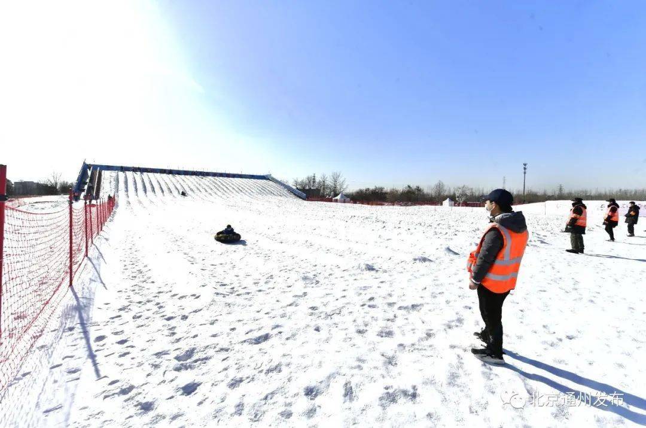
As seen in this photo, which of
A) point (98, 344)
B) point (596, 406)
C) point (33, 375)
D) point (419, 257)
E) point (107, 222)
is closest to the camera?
point (596, 406)

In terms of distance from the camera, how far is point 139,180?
4644cm

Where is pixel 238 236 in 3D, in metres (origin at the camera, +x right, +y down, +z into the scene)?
(-3.30, 0.89, 10.72)

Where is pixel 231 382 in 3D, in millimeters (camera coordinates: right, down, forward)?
(-964, 1783, 2906)

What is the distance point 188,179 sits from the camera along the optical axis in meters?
54.0

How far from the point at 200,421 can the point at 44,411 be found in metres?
1.54

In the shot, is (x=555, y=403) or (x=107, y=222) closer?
(x=555, y=403)

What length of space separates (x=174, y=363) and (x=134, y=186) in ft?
155

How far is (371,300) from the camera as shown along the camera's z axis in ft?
16.6

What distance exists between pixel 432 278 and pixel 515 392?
3691 mm

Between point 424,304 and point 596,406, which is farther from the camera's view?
point 424,304

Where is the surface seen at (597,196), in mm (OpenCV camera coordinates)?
(76038, -4975, 76250)

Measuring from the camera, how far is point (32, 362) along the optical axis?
10.7ft

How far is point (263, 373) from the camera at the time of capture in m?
3.04

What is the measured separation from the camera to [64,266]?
664cm

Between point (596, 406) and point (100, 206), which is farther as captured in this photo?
point (100, 206)

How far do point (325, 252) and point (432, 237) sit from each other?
509 centimetres

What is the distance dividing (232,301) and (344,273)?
2.81 m

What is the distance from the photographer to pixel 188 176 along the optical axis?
57.9 metres

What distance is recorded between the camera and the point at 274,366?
10.4 feet

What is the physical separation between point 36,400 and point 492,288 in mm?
4819

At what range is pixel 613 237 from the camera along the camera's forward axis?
11805 mm

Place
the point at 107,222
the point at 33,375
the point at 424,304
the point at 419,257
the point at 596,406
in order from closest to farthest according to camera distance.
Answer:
the point at 596,406
the point at 33,375
the point at 424,304
the point at 419,257
the point at 107,222
